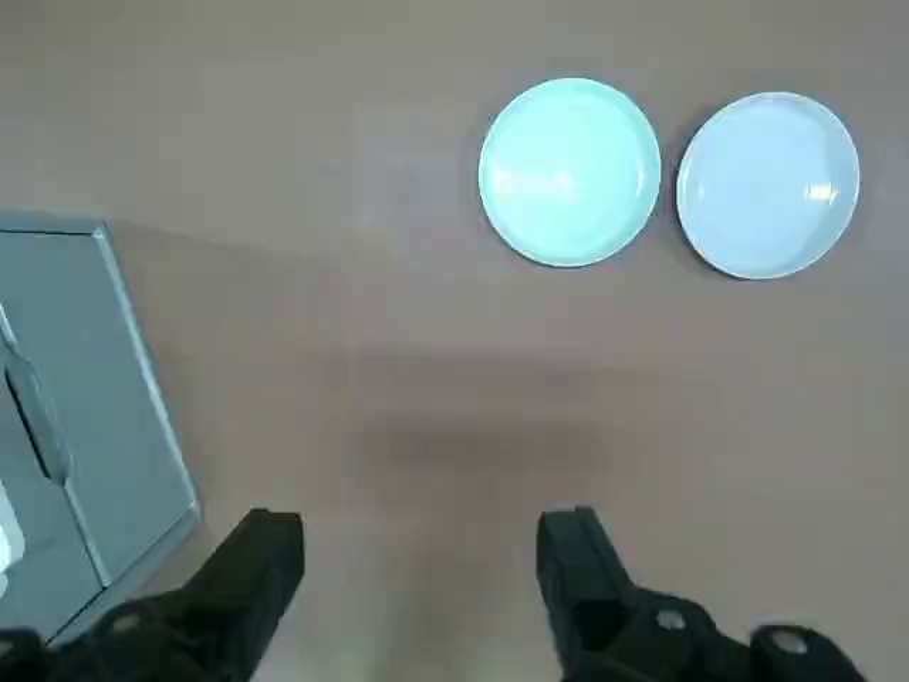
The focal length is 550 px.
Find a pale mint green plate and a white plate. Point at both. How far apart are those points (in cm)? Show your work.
Pale mint green plate: at (570, 157), depth ≈ 56.9 cm
White plate: at (769, 174), depth ≈ 57.0 cm
Difference in the image plane ≈ 21.0 cm
Depth difference = 57.0 − 56.9 = 0.1 cm
Total distance = √(difference in the image plane² + depth difference²) = √(21.0² + 0.1²) = 21.0 cm
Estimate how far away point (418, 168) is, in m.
0.573
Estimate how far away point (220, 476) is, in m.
0.630
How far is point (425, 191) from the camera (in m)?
0.577
